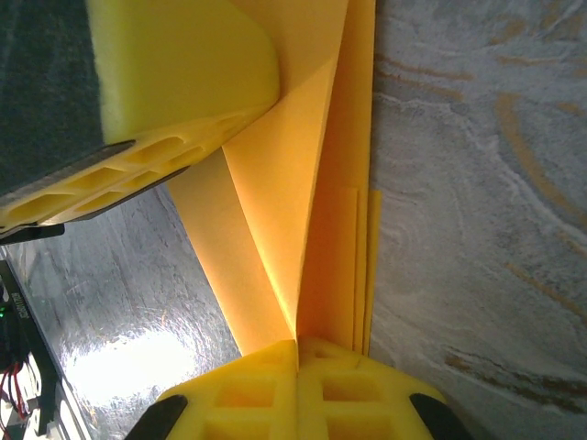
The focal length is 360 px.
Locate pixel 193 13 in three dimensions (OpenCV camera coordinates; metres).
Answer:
(-0.018, -0.036, 0.062)

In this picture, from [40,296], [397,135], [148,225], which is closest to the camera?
[397,135]

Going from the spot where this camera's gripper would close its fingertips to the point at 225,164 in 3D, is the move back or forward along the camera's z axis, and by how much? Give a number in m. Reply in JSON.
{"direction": "forward", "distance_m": 0.024}

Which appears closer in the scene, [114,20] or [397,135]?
[114,20]

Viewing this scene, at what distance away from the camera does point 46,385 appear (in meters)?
0.283

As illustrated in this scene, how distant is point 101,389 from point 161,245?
0.408ft

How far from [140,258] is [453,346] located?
0.453ft

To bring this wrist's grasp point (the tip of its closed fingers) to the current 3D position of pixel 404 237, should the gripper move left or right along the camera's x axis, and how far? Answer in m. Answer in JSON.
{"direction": "right", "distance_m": 0.022}

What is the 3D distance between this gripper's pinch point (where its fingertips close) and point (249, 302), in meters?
0.027

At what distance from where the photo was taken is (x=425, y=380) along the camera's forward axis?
7.5 centimetres

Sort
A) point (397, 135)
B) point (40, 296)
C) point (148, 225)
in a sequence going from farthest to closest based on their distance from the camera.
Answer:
point (40, 296) > point (148, 225) > point (397, 135)

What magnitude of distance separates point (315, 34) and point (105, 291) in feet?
0.585

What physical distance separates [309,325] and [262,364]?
2.1 cm

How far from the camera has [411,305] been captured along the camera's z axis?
2.99 inches

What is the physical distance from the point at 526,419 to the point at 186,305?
4.40 inches

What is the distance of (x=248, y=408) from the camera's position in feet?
0.197

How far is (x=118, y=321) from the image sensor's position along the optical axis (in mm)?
186

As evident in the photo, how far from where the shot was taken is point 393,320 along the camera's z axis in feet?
0.259

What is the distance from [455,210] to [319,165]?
3.3 centimetres

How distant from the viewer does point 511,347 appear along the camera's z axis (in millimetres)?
63

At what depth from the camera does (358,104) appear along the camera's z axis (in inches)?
3.15

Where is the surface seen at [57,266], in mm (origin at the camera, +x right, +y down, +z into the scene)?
(-173, 33, 258)

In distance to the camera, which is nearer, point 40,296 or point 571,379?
point 571,379

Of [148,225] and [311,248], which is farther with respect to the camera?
[148,225]

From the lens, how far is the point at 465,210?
67mm

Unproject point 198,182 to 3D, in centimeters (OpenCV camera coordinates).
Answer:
(-3.4, -1.3, 12.8)

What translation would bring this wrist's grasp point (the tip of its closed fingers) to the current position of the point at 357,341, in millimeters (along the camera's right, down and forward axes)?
(14, -7, -8)
